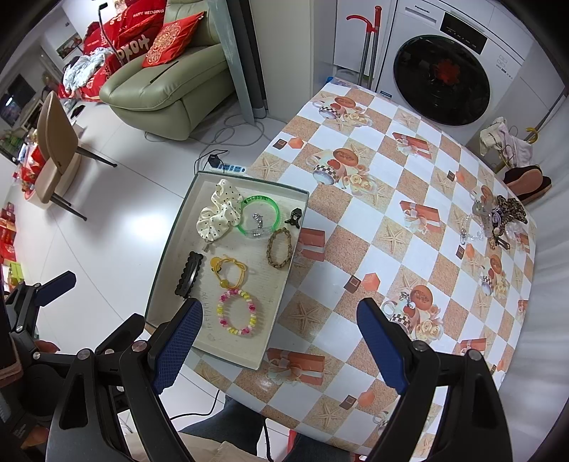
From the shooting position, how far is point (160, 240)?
997 mm

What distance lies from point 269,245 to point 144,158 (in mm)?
1303

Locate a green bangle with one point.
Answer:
(261, 218)

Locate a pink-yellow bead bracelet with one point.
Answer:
(237, 313)

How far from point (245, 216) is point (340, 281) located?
0.631ft

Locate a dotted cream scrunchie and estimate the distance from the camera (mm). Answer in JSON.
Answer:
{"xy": [217, 213], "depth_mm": 352}

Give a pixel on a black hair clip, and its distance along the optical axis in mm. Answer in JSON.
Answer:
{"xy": [189, 273], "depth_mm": 344}

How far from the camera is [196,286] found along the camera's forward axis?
345 mm

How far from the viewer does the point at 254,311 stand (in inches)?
12.82

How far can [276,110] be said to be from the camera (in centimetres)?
106.1

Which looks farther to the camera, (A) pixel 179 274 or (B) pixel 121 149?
(B) pixel 121 149

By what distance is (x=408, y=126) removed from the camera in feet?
1.321

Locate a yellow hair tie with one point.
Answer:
[229,271]

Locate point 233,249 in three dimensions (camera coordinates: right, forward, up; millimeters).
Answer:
(-75, 359, -11)

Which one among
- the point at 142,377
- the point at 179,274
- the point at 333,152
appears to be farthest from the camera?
the point at 333,152

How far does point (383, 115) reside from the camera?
16.34 inches

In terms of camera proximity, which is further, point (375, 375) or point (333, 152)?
point (333, 152)

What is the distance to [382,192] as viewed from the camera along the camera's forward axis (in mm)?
371

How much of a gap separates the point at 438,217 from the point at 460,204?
0.084m

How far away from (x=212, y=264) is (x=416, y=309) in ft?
1.166

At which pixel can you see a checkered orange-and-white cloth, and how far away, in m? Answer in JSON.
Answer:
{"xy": [391, 231], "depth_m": 0.351}

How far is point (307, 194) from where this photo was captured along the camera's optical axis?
1.127 feet

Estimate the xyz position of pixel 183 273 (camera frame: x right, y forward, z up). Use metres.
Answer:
(-0.167, 0.355, -0.053)
